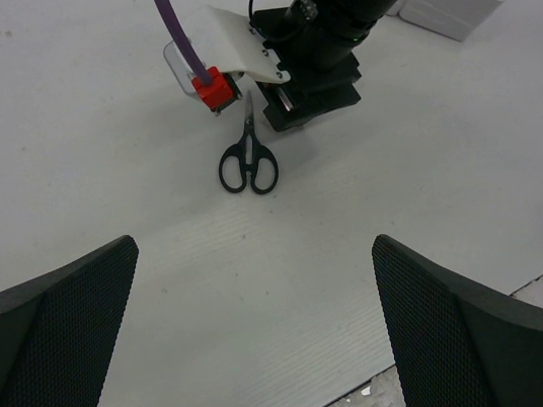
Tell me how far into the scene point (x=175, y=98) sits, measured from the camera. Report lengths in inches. 15.9 in
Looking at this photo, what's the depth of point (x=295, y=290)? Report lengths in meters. 0.364 m
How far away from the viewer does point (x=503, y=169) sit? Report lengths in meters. 0.436 m
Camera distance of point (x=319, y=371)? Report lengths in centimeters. 34.6 cm
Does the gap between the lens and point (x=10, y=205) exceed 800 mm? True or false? false
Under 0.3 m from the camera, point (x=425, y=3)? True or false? false
